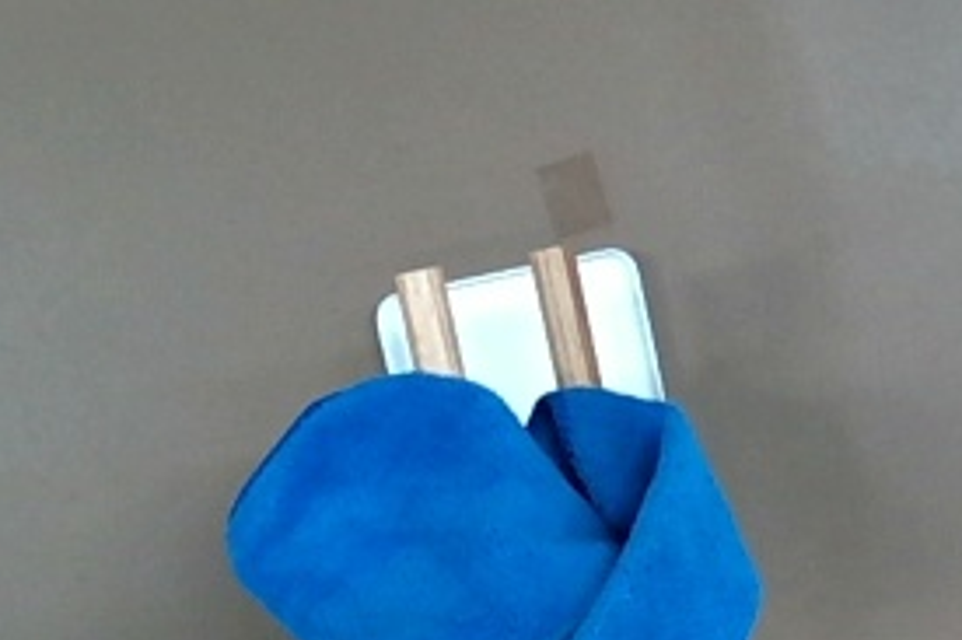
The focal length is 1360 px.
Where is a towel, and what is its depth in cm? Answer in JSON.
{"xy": [484, 561], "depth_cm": 38.4}
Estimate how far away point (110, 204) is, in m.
0.536
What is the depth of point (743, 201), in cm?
54.7
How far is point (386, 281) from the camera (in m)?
0.545
